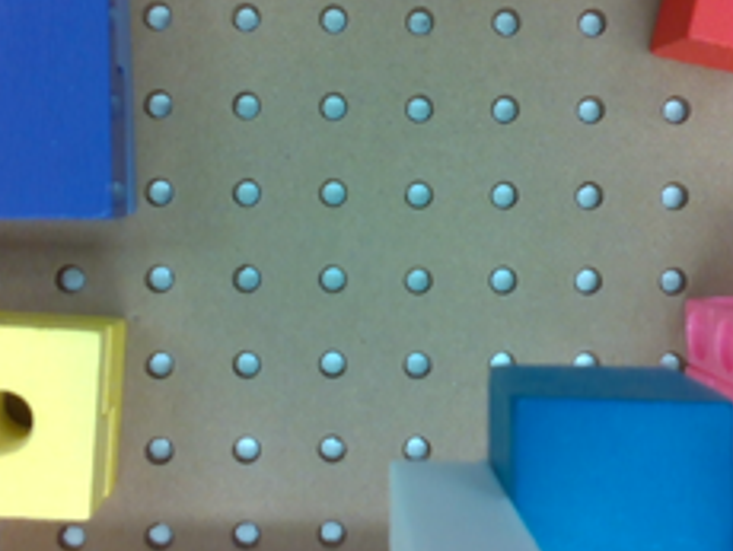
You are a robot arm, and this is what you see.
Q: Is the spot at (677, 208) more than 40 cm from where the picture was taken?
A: Nope
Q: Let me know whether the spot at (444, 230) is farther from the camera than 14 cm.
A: Yep
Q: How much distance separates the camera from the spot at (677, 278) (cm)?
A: 29
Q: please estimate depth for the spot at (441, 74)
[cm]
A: 28
